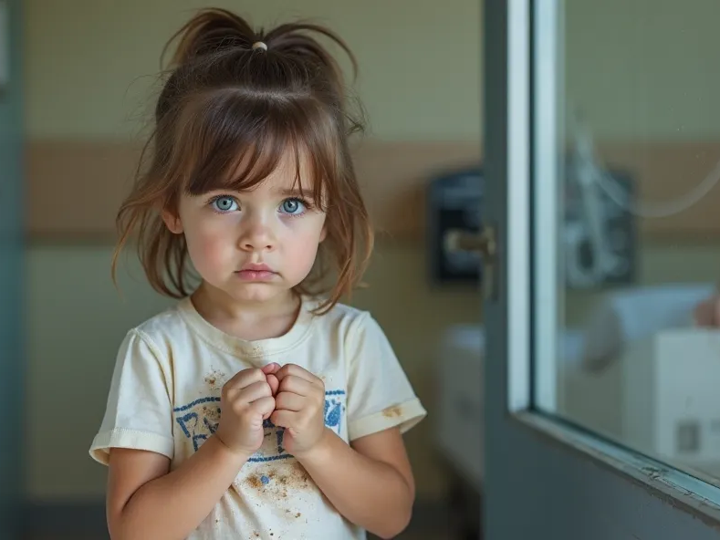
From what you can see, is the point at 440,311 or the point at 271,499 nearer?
the point at 271,499

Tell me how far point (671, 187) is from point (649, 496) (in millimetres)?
1302

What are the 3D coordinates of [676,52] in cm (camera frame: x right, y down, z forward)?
(48, -33, 147)

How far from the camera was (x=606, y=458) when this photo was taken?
3.30ft

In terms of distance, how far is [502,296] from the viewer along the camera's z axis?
4.19ft

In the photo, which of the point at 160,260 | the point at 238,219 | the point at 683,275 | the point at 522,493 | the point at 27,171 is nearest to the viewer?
the point at 238,219

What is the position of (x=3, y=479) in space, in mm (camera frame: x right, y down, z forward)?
(-917, 538, 2487)

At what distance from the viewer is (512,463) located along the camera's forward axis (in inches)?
49.5

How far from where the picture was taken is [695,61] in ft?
4.50

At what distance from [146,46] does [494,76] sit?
460 millimetres

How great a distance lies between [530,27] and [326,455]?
671mm

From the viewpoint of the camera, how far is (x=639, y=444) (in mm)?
1215

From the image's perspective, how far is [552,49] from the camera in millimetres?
1350

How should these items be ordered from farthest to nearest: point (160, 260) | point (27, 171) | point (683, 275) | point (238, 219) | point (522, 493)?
point (27, 171) > point (683, 275) > point (522, 493) > point (160, 260) > point (238, 219)

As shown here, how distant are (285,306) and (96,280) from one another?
147cm

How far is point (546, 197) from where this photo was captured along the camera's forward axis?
132 cm

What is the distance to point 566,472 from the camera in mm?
1080

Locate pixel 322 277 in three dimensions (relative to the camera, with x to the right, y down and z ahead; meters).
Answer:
(-0.04, 0.01, 1.03)

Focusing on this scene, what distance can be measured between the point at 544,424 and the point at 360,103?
46 cm

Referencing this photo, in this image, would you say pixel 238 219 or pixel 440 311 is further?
pixel 440 311

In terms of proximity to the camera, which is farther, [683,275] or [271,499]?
[683,275]

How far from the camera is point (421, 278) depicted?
281 cm

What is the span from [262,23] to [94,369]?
2.34 feet
